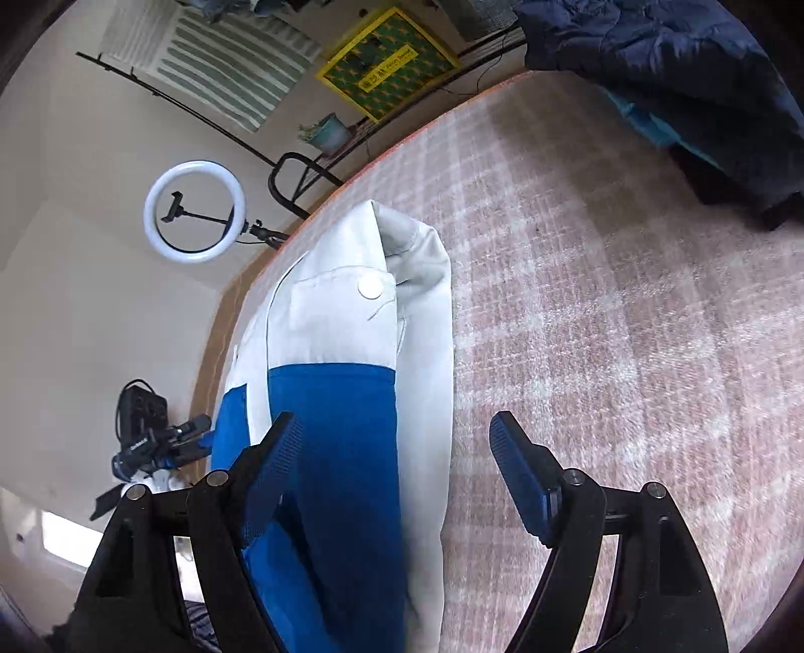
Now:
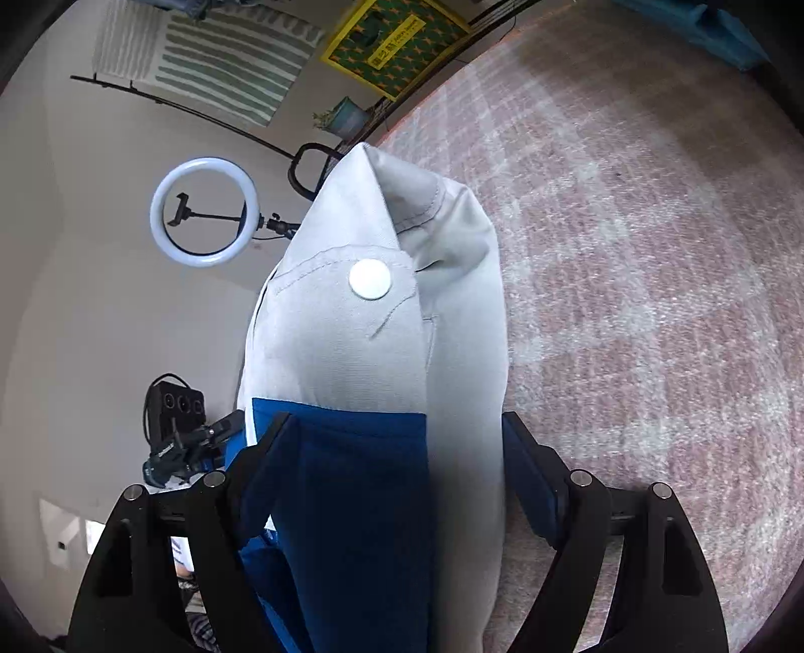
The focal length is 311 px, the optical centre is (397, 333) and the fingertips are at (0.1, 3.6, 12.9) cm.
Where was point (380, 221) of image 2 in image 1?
[377, 252]
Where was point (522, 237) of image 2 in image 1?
[468, 268]
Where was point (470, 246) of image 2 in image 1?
[431, 272]
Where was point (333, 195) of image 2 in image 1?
[347, 232]
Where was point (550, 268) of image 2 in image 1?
[483, 289]
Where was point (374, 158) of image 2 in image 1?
[376, 210]
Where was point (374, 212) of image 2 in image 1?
[374, 246]
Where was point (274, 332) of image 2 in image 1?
[297, 316]
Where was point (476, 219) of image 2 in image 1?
[438, 253]
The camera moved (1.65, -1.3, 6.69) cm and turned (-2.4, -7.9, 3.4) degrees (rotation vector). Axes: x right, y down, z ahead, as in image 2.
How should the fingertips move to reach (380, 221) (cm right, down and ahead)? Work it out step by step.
Match in image 1: (377, 252)
Lens distortion: small
Without the rotation = (377, 252) rotated by (2.4, 7.9, -3.4) degrees = (415, 238)
Parallax in x = 415 - 380 = 35 px
Pixels from centre = 415 - 397 = 18 px
Depth = (focal length * move right - pixels from centre * move ahead) / parallax = (311 * 1.65 - 18 * 6.69) / 35 = (513.15 - 120.42) / 35 = 392.73 / 35 = 11.2 cm
Right of the camera ~ -0.6 cm
Down from the camera ~ -4.2 cm
Offset = (right, down, depth) - fingertips = (-0.6, -4.2, 11.2) - (0.1, 3.6, 12.9) = (-0.7, -7.8, -1.7) cm
Is that point where the fingertips would close? no
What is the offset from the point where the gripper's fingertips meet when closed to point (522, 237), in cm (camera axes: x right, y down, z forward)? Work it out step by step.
Match in image 1: (468, 268)
Lens distortion: too large to triangulate
Depth ~ 12.9 cm
Right of the camera ~ 5.8 cm
Down from the camera ~ -4.4 cm
Offset = (right, down, depth) - fingertips = (5.8, -4.4, 12.9) - (0.1, 3.6, 12.9) = (5.7, -8.0, 0.0) cm
Is that point where the fingertips would close? no
